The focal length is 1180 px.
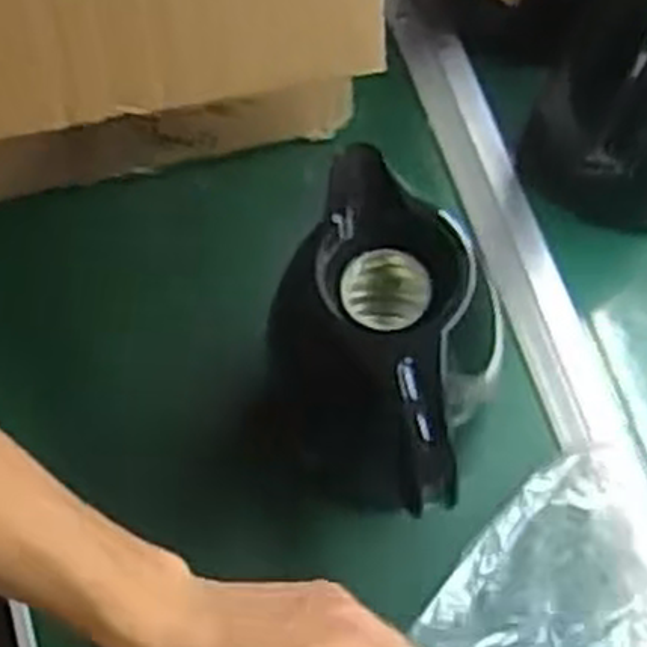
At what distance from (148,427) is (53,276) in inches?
5.15

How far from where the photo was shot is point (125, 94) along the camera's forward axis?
580 mm

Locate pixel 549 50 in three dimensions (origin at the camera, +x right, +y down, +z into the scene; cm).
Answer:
(14.4, -17.4, 77.5)

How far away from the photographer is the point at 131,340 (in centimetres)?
84.9

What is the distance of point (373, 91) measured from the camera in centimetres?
78.9

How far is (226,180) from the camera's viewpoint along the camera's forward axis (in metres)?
0.775

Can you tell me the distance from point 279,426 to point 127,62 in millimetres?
219

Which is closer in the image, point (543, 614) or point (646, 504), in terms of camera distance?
point (543, 614)

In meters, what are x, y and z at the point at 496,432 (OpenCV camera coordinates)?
(0.096, 0.060, 0.655)

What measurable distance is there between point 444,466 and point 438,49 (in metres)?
0.354

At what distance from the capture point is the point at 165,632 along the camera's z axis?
49.0cm

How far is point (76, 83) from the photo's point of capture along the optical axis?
0.572m

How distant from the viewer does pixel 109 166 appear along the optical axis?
75.4cm

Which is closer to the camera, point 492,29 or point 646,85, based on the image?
point 646,85

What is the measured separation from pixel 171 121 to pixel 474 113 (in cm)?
21.1

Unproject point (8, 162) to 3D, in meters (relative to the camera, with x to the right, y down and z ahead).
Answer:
(-0.197, -0.100, 0.735)

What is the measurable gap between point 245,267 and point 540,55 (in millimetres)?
237

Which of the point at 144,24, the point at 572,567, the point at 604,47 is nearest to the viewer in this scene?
the point at 144,24

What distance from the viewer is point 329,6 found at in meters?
0.561

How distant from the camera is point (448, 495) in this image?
572 millimetres

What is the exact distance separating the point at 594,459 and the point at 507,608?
0.366ft

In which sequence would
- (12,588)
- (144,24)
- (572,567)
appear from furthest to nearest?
(572,567) > (144,24) > (12,588)

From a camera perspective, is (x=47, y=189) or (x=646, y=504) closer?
(x=646, y=504)
